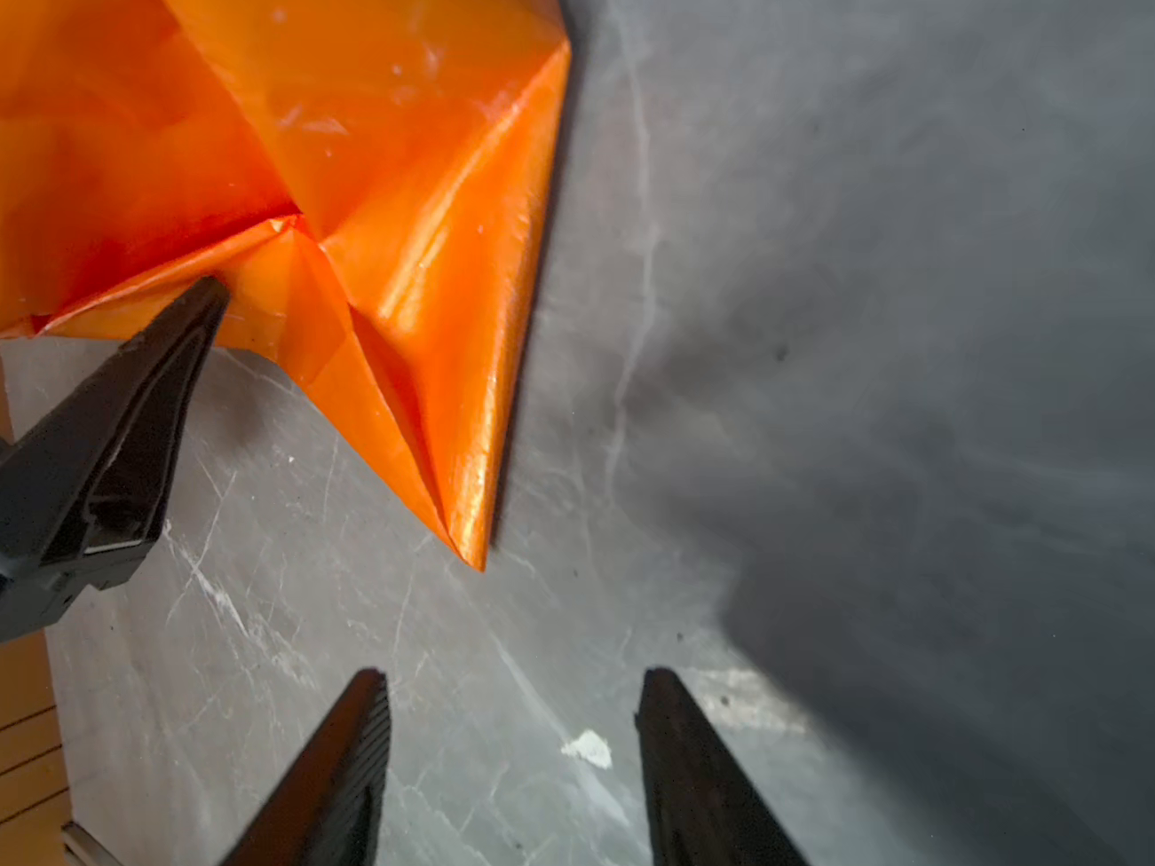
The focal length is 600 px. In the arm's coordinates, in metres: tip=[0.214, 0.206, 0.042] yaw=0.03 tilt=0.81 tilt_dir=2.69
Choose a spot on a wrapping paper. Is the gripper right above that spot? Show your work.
Wrapping paper: pixel (236, 54)
Where the gripper would land: (626, 621)
Gap right in the picture ≈ -0.034 m
Gap up in the picture ≈ 0.093 m
Picture right, in the arm's axes = (cos(yaw), sin(yaw)) = (cos(0.03), sin(0.03)) = (1.000, 0.030)
Picture up, in the arm's axes = (-sin(yaw), cos(yaw)) = (-0.030, 1.000)
Move = gap right × picture right + gap up × picture up = -0.034 × (1.000, 0.030) + 0.093 × (-0.030, 1.000) = (-0.037, 0.092) m
Goal = tip + move = (0.214, 0.206) + (-0.037, 0.092) = (0.177, 0.298) m
Distance to move = √((-0.037)² + 0.092²) = 0.099 m
Lined up (within 0.02 m)? 0.099 ≥ 0.02, so no
